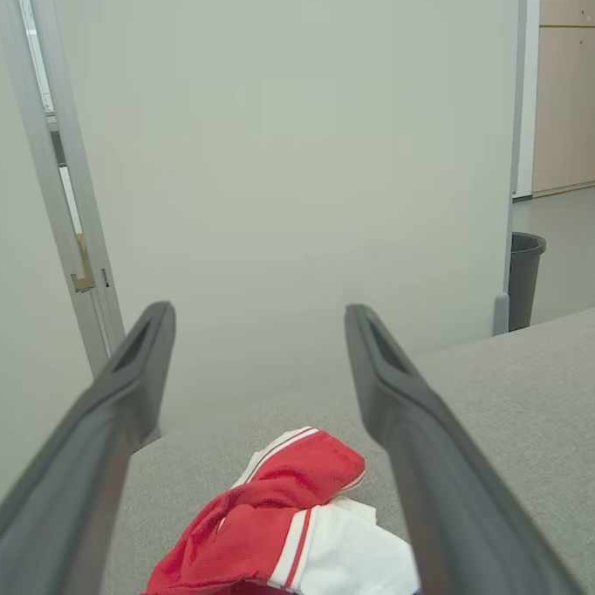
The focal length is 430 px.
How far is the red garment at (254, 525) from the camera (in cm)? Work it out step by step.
Real size ≈ 7.7 cm
Edges: (218, 496), (303, 564)
Size in pixels = √((303 − 218)² + (564 − 496)²) = 109 px
Distance from the camera = focal length × real size ÷ size in pixels = 430 × 7.7 ÷ 109 = 30.4 cm
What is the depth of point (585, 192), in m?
3.073
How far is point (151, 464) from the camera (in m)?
0.475
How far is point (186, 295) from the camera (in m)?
0.846
